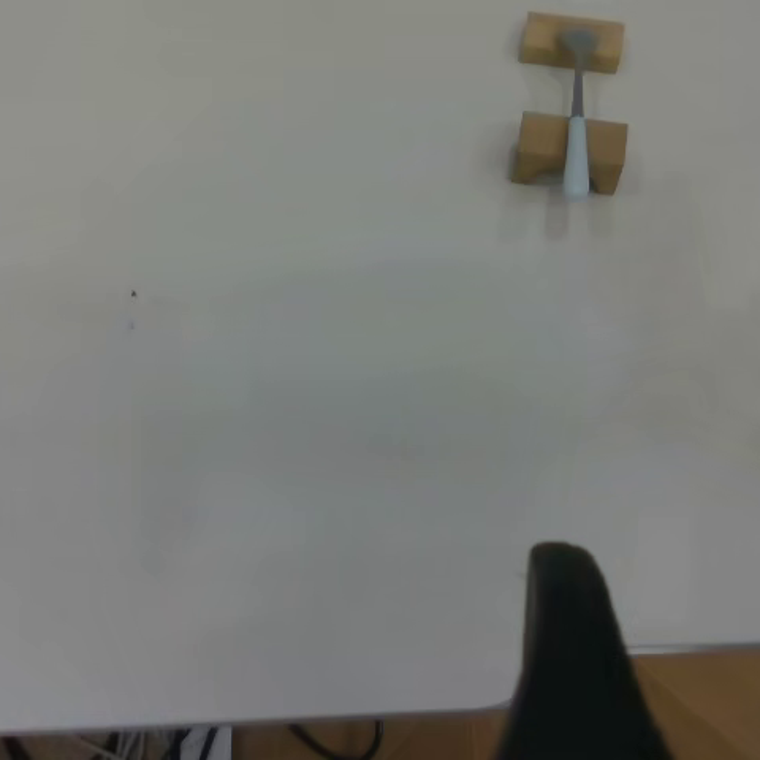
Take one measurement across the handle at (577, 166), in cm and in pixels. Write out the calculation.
Physical span ~ 4.8 cm
Edge pixels: (577, 116), (577, 198)
Span in the image = 198 - 116 = 82 px
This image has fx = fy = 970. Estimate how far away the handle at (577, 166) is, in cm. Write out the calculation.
Distance from the camera = focal length * physical span / span in the image = 970 * 4.8 / 82 = 56.8 cm
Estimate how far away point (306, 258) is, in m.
0.548
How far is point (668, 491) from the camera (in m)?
0.488
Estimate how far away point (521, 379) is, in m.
0.515
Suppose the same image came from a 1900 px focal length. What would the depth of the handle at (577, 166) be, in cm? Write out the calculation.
Distance from the camera = focal length * physical span / span in the image = 1900 * 4.8 / 82 = 111.2 cm
